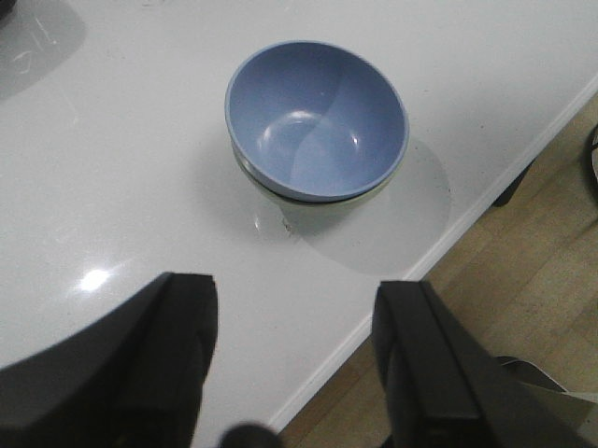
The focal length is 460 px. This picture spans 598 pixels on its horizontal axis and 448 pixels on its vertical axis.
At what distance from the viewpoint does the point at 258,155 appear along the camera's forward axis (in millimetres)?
356

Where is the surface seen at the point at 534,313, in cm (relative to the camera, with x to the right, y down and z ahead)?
(54.9, 25.7, 108.0)

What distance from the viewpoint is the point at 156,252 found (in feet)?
1.19

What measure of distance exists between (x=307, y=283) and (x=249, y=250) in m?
0.05

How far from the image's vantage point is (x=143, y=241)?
0.37 meters

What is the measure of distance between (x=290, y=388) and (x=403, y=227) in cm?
14.8

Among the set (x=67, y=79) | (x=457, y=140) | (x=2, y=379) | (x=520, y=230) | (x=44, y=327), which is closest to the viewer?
(x=2, y=379)

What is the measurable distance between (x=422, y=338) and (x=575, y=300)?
3.926ft

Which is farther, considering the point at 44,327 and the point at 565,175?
the point at 565,175

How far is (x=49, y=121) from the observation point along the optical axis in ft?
1.42

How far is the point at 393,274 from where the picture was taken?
0.34 metres

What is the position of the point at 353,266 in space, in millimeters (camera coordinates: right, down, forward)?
(41, 48, 349)

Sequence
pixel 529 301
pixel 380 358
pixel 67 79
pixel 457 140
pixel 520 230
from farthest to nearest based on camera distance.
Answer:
pixel 520 230, pixel 529 301, pixel 67 79, pixel 457 140, pixel 380 358

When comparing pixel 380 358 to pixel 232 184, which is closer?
pixel 380 358

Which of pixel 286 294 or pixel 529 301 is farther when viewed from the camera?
pixel 529 301

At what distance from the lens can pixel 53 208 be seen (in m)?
0.39

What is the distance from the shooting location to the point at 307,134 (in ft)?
1.25

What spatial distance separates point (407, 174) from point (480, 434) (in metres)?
0.33

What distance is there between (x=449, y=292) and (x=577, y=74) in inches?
30.16

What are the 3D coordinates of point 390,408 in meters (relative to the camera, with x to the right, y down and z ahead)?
(0.019, 0.042, 0.095)

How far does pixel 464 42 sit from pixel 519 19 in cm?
6.6

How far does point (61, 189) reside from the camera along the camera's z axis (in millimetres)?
395

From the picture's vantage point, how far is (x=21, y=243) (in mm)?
372
